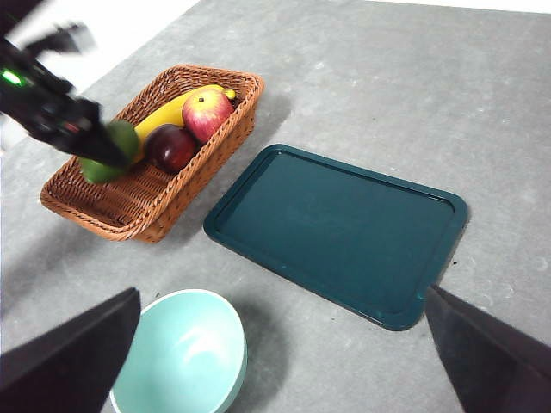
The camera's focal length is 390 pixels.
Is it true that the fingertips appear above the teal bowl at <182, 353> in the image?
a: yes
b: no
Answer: a: yes
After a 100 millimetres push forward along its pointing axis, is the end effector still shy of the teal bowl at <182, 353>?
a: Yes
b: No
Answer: a: Yes
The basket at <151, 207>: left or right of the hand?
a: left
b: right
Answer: a: left
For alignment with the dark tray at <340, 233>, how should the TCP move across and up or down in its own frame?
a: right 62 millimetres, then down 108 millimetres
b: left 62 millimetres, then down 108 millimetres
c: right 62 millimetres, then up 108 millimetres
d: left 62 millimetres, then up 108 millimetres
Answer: a: right 62 millimetres, then down 108 millimetres
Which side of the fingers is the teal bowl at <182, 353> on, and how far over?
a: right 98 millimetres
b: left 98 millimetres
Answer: b: left 98 millimetres
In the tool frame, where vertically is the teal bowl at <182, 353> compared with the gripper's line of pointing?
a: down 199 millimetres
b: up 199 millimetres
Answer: a: down 199 millimetres
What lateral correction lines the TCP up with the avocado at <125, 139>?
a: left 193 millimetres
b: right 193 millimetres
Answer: a: left 193 millimetres
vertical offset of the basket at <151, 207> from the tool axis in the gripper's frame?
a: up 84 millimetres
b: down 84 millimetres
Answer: b: down 84 millimetres
